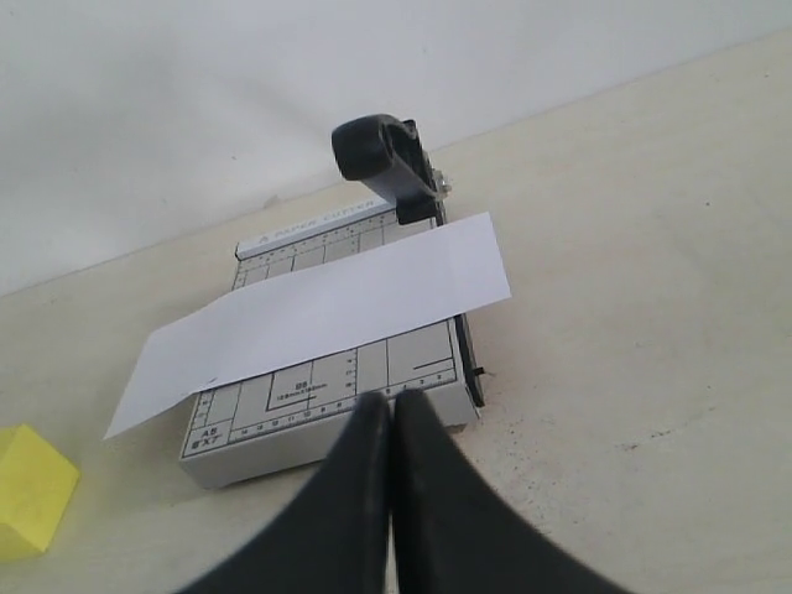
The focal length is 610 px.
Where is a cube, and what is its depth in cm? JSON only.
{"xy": [37, 477], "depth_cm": 40.3}
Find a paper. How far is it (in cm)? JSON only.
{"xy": [301, 316], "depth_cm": 42.7}
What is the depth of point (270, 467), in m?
0.37
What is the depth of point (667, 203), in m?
0.44
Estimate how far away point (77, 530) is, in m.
0.40
